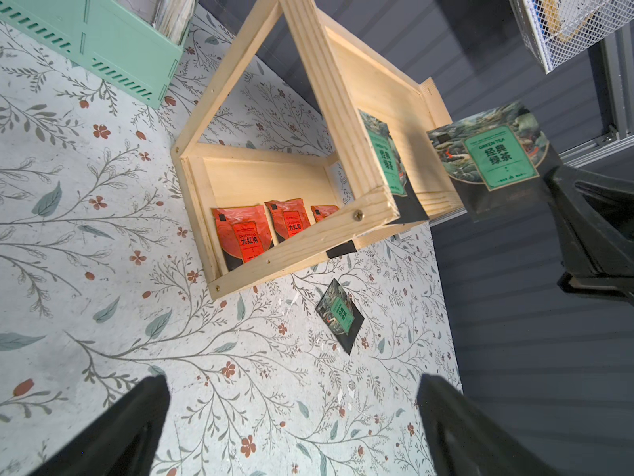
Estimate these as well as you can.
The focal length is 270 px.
* **the green label at (497,152) side relative to gripper (left/right):** right
* **forward reach from fingertips to the green label at (497,152):** 15.9 centimeters
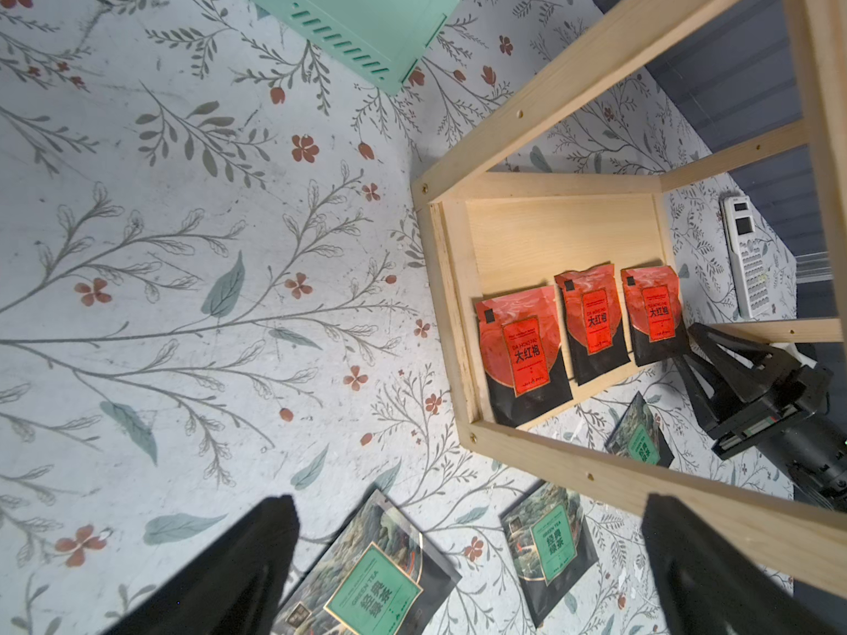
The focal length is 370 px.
* **the red bag at (522,359) side relative to gripper (left/right):** right
* **forward reach from fingertips to the red bag at (522,359):** 16.3 centimeters
